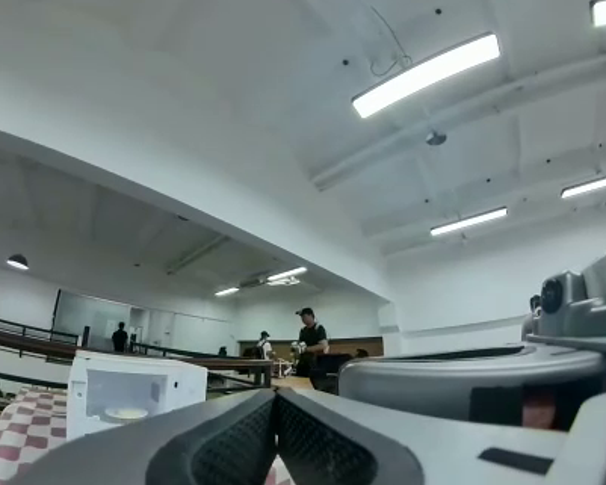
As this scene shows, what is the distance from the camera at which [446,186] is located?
3.426 meters

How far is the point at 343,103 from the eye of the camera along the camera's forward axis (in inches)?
98.94

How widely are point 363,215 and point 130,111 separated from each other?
3.760 m

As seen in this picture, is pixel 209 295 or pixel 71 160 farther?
pixel 209 295

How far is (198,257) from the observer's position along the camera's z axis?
4.713 meters

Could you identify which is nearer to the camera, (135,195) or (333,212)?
(135,195)

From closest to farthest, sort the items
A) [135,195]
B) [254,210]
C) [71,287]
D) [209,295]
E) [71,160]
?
[71,160] → [135,195] → [254,210] → [71,287] → [209,295]

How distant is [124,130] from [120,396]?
1835 millimetres

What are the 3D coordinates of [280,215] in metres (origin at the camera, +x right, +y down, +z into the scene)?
(-0.253, -0.312, 2.587)

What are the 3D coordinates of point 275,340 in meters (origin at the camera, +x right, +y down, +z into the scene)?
(-0.647, 2.468, 5.354)

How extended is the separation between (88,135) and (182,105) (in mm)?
1012

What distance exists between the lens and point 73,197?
268.8 cm

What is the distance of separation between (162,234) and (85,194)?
1.605m

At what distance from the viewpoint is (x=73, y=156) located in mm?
1038

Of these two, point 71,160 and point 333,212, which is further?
point 333,212

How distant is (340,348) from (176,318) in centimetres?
412.3

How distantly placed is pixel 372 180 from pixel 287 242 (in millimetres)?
1851

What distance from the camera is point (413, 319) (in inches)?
175.66

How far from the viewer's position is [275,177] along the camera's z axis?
2728 mm

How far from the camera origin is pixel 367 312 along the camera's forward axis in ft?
16.676

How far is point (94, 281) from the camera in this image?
379.9cm

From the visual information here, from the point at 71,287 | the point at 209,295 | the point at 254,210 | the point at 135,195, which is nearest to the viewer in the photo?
the point at 135,195

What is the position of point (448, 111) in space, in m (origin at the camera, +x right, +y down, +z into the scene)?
(1.686, -1.532, 2.321)
